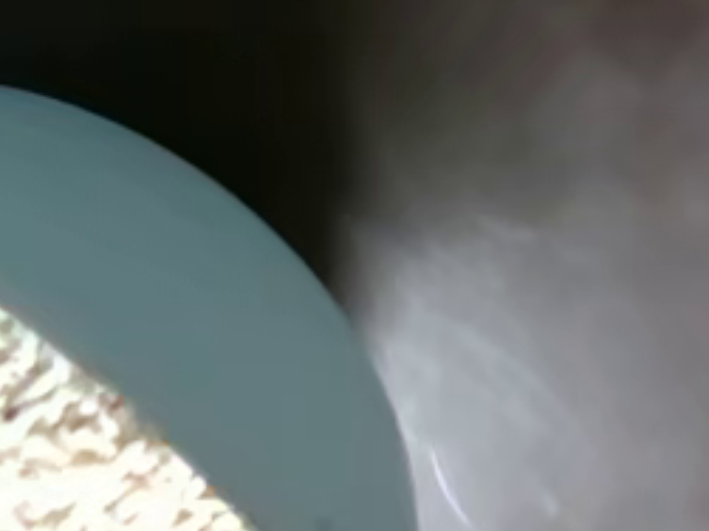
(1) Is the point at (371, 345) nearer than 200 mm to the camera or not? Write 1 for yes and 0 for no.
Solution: 1
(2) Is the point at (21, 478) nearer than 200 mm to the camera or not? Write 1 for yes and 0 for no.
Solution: 1
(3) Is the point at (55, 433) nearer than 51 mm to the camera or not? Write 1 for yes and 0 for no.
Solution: 0
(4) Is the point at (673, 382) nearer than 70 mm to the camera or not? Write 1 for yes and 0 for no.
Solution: 0
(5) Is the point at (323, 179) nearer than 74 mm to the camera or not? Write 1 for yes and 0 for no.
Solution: 0
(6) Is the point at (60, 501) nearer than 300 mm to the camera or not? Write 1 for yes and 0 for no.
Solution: 1
